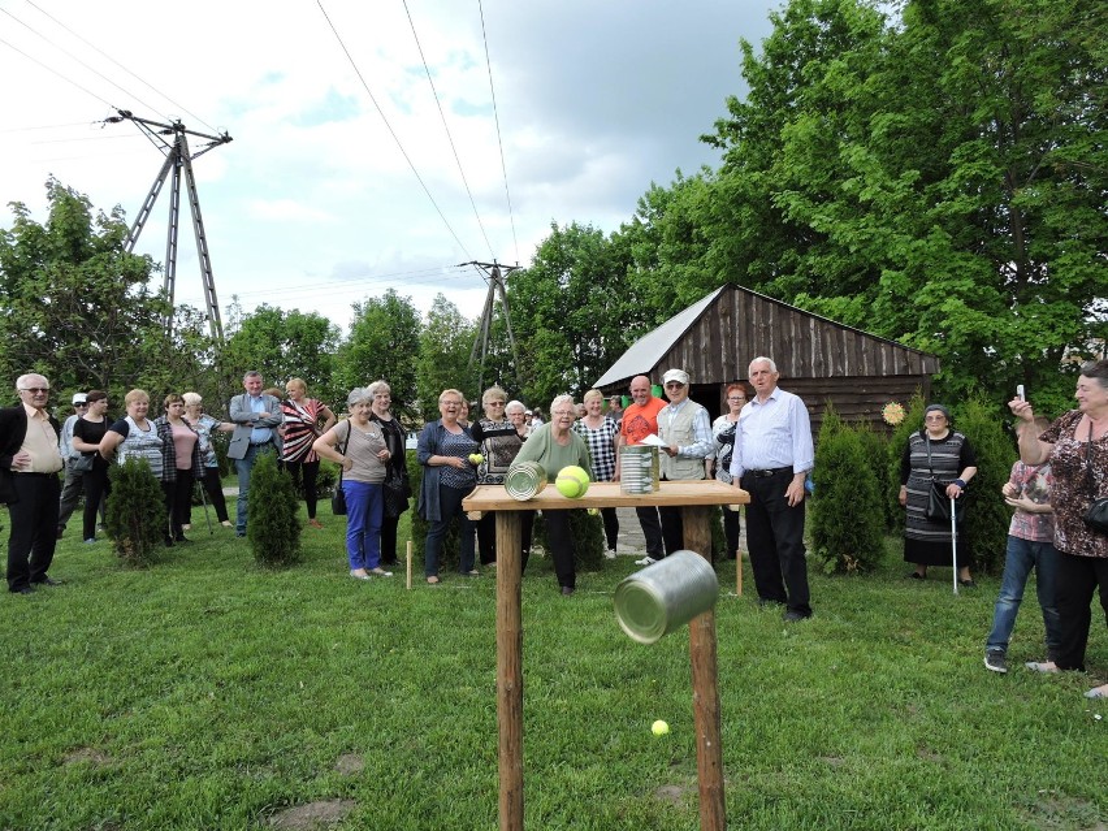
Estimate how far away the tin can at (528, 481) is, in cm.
245.7
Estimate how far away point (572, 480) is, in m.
2.438
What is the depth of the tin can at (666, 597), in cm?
181.2
